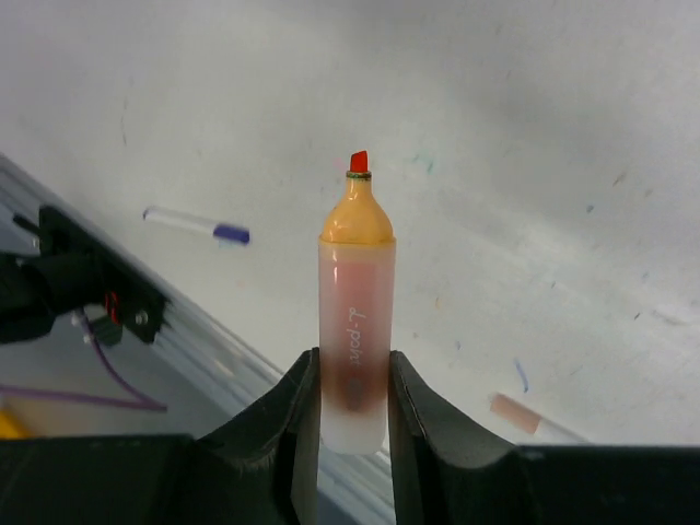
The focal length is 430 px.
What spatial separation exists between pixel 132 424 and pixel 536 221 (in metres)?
0.554

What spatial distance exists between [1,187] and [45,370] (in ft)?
0.913

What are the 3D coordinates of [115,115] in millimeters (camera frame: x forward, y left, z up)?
(395, 226, 143)

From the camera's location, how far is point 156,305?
0.437m

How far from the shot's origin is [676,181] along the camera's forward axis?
0.692ft

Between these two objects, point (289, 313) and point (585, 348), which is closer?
point (585, 348)

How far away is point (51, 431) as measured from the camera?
70.2 centimetres

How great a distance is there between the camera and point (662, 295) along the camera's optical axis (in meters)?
0.229

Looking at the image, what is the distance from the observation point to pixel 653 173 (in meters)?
0.214

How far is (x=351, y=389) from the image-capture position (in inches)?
5.44

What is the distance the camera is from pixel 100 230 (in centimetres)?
46.5

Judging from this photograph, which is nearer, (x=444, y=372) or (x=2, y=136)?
(x=444, y=372)

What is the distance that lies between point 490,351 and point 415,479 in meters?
0.226

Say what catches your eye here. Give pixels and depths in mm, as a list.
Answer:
- orange highlighter (356, 284): 128 mm

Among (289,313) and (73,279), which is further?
(73,279)

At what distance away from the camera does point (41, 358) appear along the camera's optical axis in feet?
2.085

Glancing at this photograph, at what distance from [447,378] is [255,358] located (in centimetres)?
18.5

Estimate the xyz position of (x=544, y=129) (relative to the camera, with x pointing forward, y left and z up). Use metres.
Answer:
(0.232, -0.101, 0.076)
